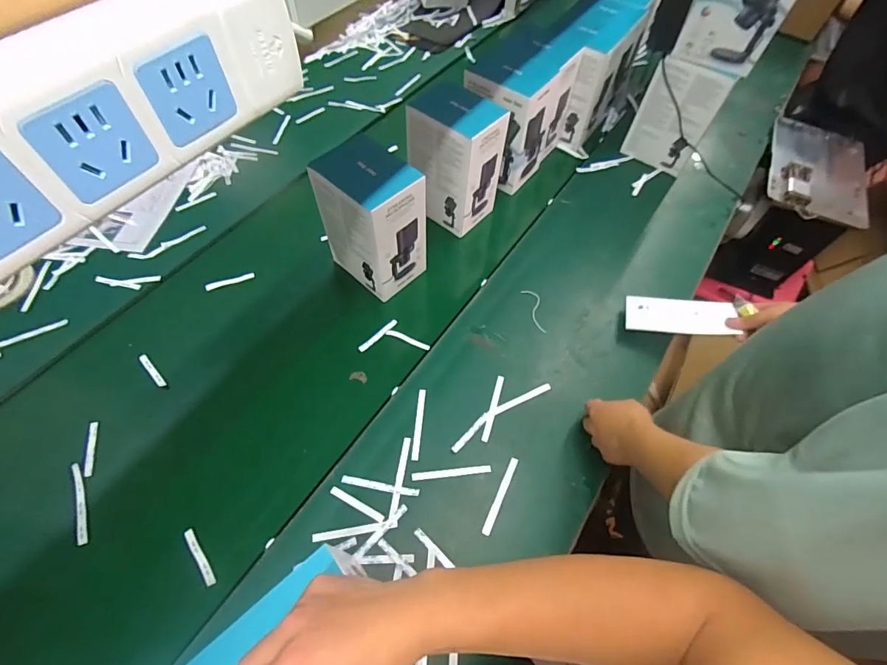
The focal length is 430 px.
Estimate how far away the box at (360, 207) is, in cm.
75.8
